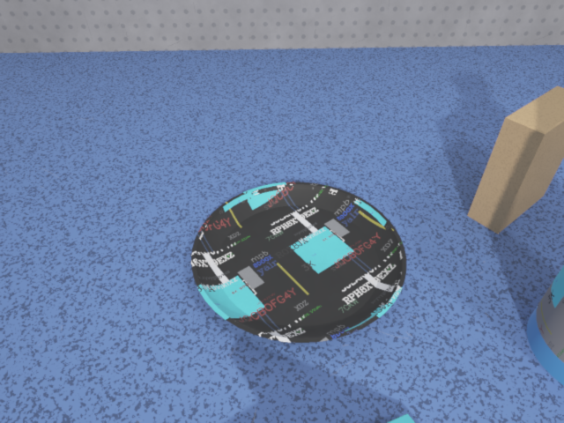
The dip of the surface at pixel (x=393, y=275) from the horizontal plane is 40°.
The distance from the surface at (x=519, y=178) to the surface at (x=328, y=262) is 6 inches.
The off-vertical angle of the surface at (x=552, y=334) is 0°.
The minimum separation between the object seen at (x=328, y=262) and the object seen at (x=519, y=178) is 3 inches.
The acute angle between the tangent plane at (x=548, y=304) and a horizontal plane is 90°.
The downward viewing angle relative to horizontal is 42°.
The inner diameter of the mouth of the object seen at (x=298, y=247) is 6 inches.
